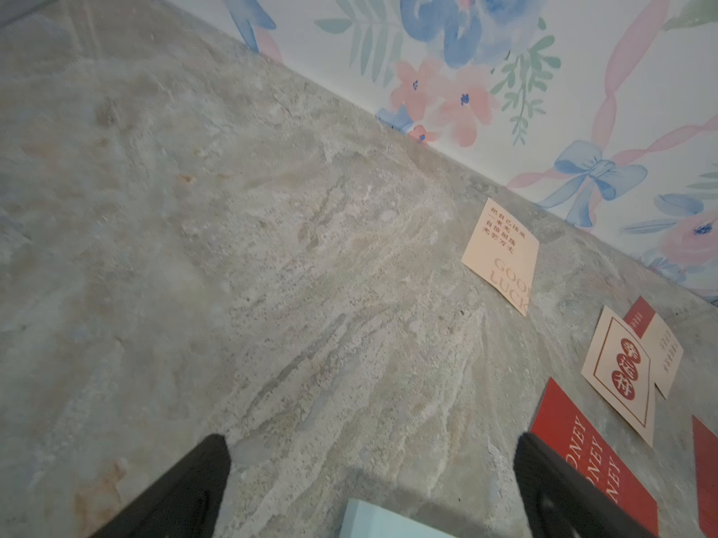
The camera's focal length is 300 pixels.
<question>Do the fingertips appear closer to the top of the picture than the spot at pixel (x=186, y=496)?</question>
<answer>yes</answer>
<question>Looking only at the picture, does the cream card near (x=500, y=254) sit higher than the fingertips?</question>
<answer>yes</answer>
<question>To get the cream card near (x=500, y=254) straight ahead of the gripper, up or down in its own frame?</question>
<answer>down</answer>
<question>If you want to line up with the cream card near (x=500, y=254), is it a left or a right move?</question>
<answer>right</answer>
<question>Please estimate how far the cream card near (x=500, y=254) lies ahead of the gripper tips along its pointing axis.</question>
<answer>approx. 26.9 cm</answer>
